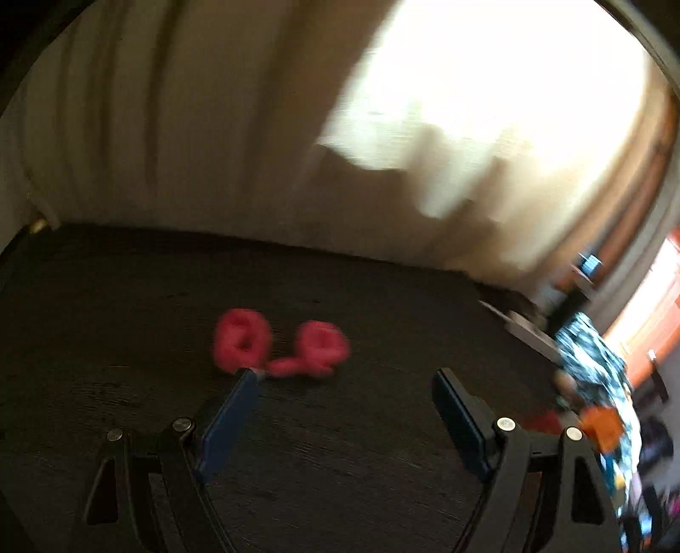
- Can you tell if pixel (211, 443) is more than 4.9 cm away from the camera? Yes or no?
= yes
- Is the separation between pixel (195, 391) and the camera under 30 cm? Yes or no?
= yes
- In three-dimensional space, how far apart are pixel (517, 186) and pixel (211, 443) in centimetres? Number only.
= 51.4
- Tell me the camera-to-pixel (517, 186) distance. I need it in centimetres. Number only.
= 35.5
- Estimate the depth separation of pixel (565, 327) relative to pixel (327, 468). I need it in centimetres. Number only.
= 28.2
